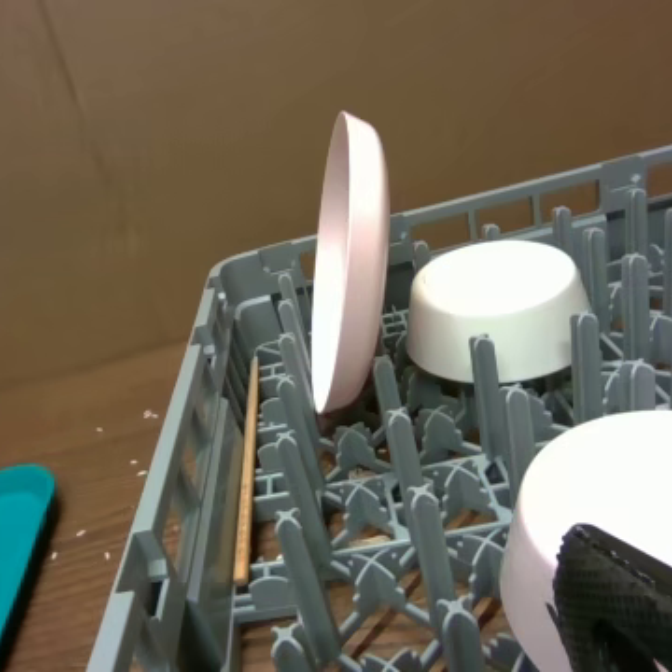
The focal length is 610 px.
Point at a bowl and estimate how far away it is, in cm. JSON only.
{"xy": [501, 290], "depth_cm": 35.6}
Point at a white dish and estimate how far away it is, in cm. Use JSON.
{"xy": [355, 211], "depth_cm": 29.4}
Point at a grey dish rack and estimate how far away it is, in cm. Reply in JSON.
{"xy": [409, 473], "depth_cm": 28.1}
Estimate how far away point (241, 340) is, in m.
0.52
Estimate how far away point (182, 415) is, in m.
0.31
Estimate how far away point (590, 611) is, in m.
0.09
